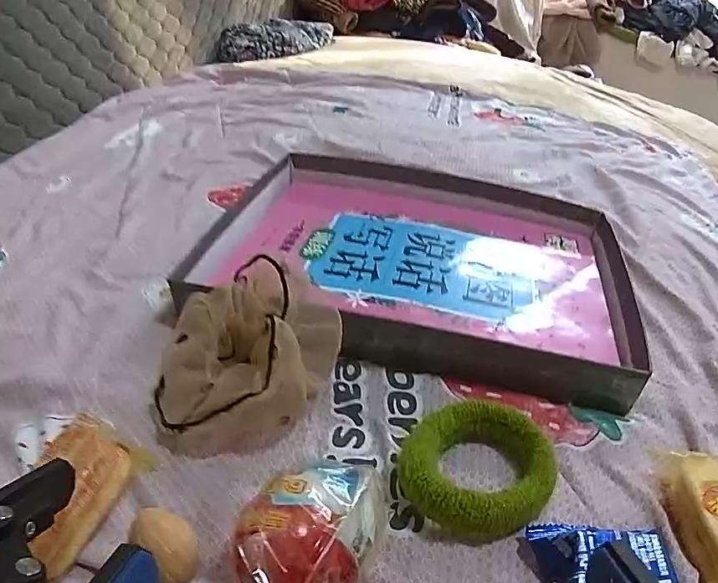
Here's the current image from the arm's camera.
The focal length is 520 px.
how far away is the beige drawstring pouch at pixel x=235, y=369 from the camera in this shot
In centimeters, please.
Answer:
25.2
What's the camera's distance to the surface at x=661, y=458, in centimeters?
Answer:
24.3
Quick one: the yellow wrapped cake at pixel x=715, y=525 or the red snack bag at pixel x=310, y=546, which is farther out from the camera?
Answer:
yellow wrapped cake
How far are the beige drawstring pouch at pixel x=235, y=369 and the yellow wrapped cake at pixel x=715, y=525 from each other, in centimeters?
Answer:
24.9
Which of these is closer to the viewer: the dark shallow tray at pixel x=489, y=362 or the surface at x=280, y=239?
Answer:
dark shallow tray at pixel x=489, y=362
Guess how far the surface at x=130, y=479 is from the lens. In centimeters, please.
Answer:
21.8
